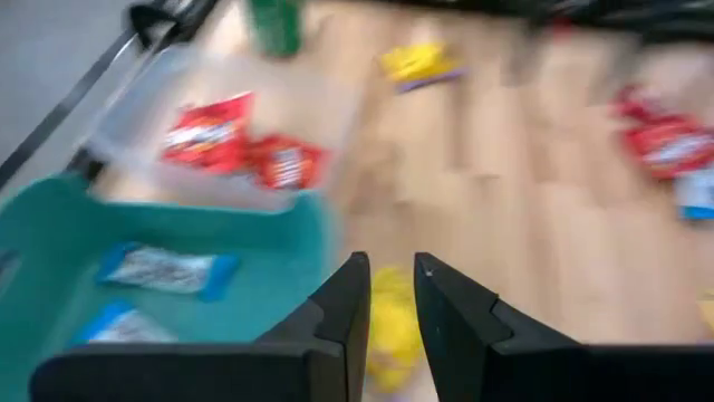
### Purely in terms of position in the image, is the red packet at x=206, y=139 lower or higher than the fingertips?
higher

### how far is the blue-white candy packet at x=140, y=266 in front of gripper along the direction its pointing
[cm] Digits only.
13.5

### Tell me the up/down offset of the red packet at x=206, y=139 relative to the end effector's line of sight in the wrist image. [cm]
up: 0.5

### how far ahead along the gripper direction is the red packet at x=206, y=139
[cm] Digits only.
19.9

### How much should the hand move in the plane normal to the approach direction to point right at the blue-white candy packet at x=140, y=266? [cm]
left: 17.2; down: 7.7

